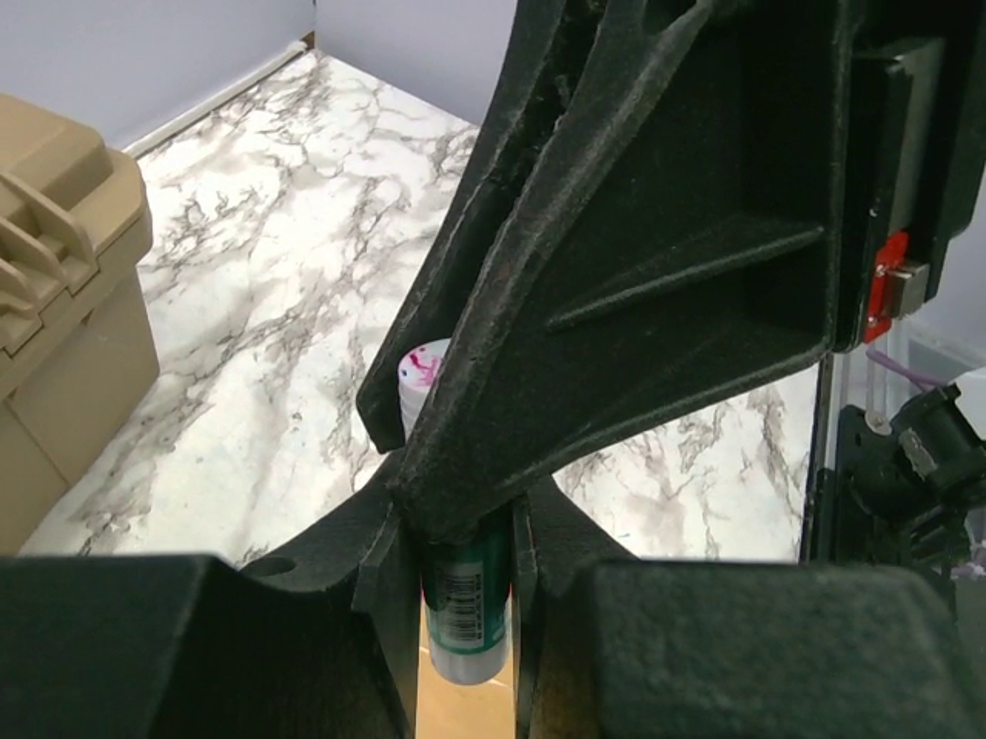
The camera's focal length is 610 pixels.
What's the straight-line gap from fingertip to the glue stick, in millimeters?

38 millimeters

